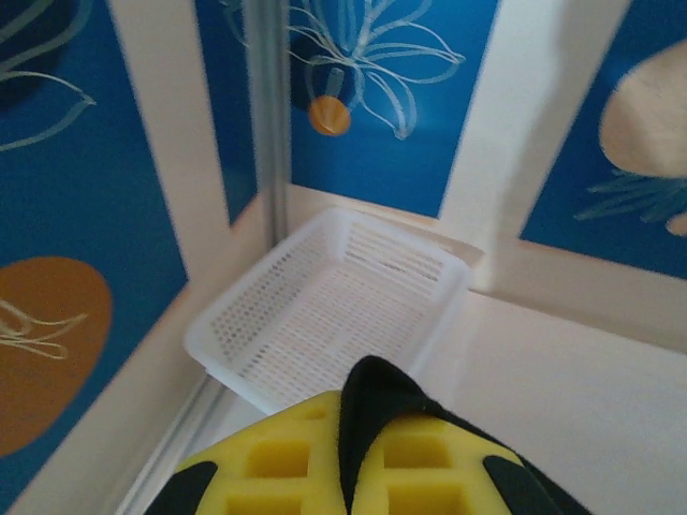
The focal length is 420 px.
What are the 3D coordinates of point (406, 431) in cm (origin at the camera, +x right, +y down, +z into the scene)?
(1.1, 3.0, 7.2)

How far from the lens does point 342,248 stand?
0.728 metres

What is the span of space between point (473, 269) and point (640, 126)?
309 millimetres

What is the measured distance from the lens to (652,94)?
0.467 m

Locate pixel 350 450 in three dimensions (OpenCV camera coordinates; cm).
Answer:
(0.1, 3.0, 6.6)

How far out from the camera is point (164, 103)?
0.407 metres

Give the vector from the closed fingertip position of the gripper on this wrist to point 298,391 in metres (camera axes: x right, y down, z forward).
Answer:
(-0.063, 0.147, 0.477)

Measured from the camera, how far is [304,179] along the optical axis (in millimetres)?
693

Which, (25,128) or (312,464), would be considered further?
(25,128)

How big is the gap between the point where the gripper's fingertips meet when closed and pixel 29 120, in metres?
0.308

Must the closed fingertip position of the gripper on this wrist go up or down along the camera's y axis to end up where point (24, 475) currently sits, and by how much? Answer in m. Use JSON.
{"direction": "down", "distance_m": 0.149}

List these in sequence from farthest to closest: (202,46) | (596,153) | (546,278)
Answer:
(546,278) → (596,153) → (202,46)

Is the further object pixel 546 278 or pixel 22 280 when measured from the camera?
pixel 546 278

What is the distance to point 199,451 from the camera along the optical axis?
514mm

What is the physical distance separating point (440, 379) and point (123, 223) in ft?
1.491

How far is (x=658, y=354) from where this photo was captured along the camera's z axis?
2.167 ft

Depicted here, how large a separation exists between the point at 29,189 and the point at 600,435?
685 mm

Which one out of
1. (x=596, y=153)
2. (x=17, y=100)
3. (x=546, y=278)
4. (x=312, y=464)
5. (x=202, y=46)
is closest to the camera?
(x=312, y=464)

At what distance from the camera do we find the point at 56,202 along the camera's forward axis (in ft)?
1.033

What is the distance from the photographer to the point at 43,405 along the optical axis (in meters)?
0.352

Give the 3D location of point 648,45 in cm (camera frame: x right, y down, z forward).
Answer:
(32.0, -22.2, 43.9)

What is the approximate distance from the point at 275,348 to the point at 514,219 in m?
0.400

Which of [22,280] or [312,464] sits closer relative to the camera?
[312,464]

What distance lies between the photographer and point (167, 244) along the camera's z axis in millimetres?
470

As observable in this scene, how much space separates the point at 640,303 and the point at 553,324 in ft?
0.424

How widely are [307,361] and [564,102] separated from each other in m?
0.471

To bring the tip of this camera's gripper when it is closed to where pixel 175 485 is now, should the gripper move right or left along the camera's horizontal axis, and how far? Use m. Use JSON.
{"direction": "left", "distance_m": 0.025}
